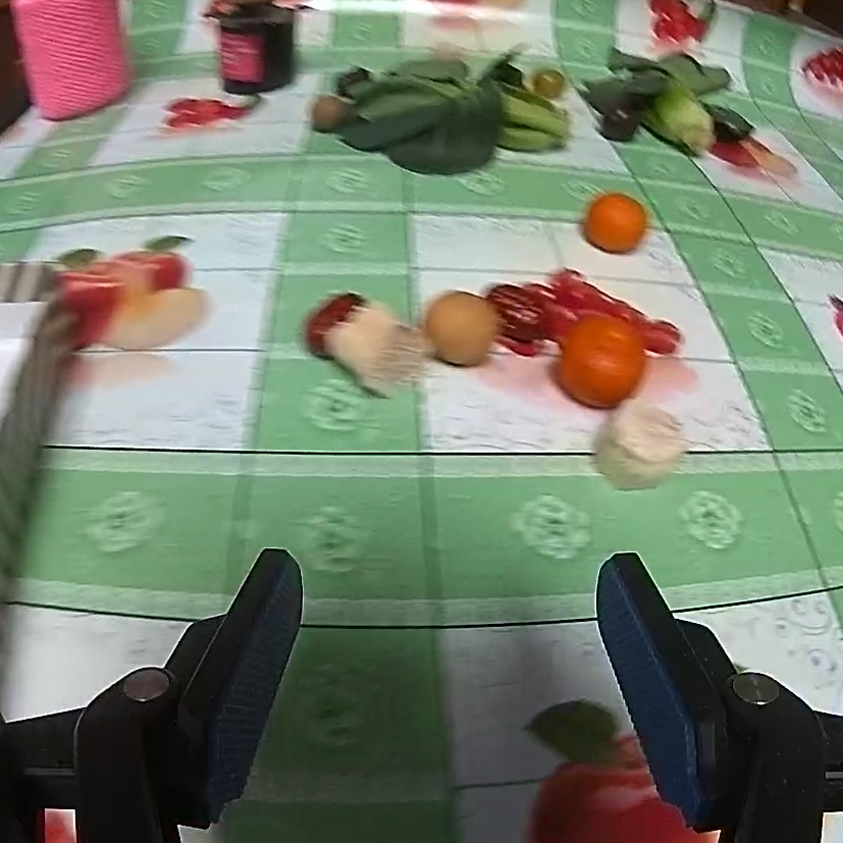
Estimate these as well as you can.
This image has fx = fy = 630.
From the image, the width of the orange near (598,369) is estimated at 3.0 centimetres.
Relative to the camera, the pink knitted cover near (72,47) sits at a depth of 31.4 centimetres.
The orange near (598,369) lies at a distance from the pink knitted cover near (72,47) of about 39.6 centimetres.
